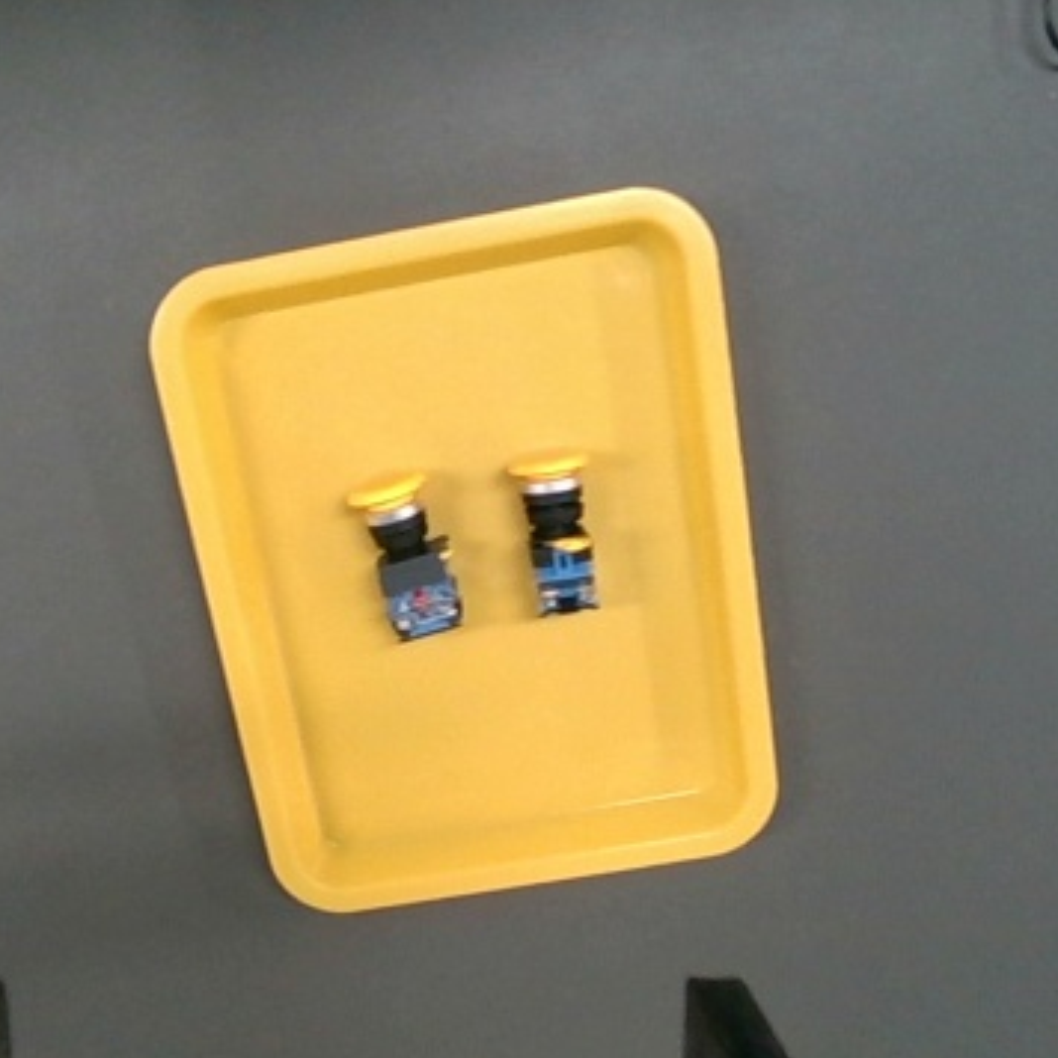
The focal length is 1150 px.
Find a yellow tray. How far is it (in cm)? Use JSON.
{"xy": [515, 750], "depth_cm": 61.5}
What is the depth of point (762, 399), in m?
0.564
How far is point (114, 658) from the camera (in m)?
0.612
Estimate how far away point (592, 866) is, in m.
0.606
